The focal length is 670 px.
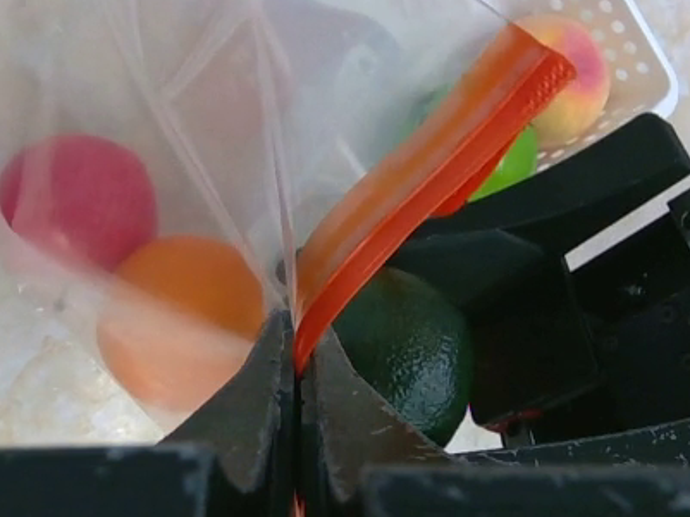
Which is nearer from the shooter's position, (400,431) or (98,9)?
(400,431)

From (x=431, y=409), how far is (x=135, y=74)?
28.3cm

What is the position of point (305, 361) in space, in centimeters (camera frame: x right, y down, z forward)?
(-0.7, 1.8, 11.7)

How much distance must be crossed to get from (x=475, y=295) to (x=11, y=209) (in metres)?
0.258

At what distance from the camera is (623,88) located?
0.419 meters

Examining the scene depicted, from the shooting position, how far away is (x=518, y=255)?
0.656ft

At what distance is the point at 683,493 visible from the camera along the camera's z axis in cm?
3.4

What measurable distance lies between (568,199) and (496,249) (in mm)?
26

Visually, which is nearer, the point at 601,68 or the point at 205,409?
the point at 205,409

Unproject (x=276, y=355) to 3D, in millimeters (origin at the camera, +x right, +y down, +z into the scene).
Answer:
(-12, 17, 117)

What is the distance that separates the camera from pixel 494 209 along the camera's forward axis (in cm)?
20.5

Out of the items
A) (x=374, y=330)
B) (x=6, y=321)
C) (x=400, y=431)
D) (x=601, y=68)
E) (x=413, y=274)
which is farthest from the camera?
(x=601, y=68)

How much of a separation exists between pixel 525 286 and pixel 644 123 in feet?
0.194

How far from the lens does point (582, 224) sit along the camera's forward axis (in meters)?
0.201

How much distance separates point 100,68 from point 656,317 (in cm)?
30.8

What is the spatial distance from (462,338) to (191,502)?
0.153 m

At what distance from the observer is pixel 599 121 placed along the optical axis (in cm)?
42.8

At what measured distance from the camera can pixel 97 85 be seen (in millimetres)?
363

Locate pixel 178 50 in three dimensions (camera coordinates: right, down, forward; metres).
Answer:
(-0.097, -0.120, 0.381)

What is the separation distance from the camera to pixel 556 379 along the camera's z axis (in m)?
0.184

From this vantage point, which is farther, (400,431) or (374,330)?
(374,330)

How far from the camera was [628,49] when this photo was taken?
410mm

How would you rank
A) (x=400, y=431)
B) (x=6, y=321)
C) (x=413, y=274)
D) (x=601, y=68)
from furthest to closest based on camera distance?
(x=601, y=68), (x=6, y=321), (x=413, y=274), (x=400, y=431)
